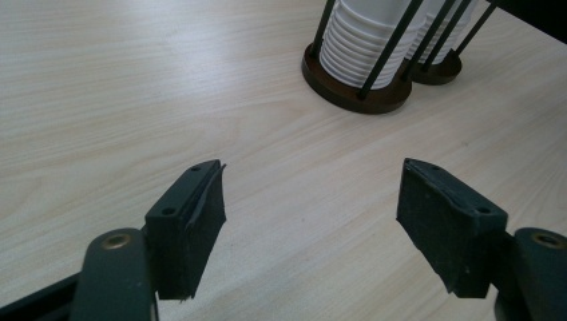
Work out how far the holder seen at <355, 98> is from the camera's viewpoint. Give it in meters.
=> 0.25 meters from the camera.
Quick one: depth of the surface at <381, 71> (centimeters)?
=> Looks like 24 centimeters.
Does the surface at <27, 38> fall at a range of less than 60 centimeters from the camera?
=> Yes.
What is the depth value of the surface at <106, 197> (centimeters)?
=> It's 17 centimeters away.
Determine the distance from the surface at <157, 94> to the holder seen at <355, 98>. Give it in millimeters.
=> It comes to 159 millimeters.
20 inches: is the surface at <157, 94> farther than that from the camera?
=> No.
